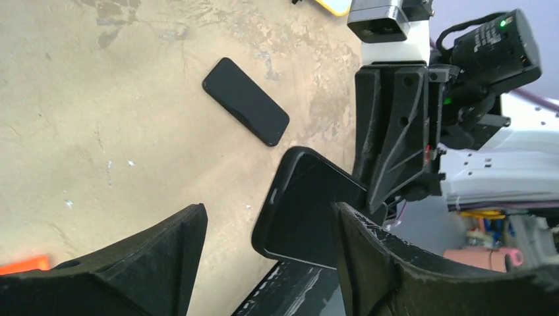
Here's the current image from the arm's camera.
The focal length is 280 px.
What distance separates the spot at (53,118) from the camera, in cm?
28.8 cm
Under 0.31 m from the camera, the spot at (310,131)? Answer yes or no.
No
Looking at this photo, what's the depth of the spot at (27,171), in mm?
268 mm
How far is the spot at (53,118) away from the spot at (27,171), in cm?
5.8 cm
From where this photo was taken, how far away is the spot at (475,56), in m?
0.265 m
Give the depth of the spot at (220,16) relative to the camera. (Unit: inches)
17.4 in
